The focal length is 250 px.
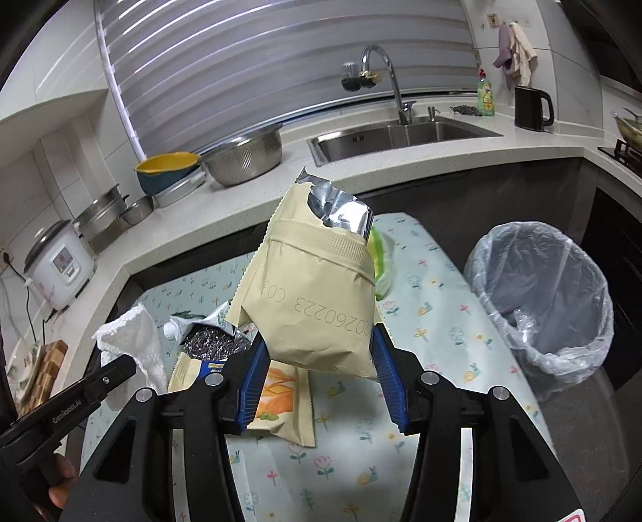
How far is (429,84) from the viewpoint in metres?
0.820

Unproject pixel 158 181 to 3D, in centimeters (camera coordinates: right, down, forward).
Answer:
(-57.8, -31.3, 70.1)

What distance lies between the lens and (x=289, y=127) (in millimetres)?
892

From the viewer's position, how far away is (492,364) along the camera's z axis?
0.193 meters

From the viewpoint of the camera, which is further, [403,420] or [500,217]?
[500,217]

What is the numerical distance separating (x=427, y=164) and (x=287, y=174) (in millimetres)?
333

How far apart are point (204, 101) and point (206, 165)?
459 mm

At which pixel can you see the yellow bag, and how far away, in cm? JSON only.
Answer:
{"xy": [381, 261], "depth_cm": 28.4}

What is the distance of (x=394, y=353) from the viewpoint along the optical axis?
91 mm

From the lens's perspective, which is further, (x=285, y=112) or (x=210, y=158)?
(x=285, y=112)

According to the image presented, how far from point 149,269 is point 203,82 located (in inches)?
30.94

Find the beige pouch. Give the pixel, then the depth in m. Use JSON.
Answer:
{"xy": [313, 289], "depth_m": 0.096}

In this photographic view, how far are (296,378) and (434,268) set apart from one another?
0.225m

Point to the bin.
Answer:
(541, 305)

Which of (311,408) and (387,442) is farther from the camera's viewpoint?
(311,408)

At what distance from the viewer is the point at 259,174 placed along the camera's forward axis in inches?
24.89

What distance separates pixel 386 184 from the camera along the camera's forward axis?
18.82 inches

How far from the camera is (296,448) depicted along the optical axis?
0.192 metres

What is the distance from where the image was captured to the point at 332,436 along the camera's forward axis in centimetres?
19.4

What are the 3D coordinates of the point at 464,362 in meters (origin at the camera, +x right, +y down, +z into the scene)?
(0.142, 0.092, 0.207)
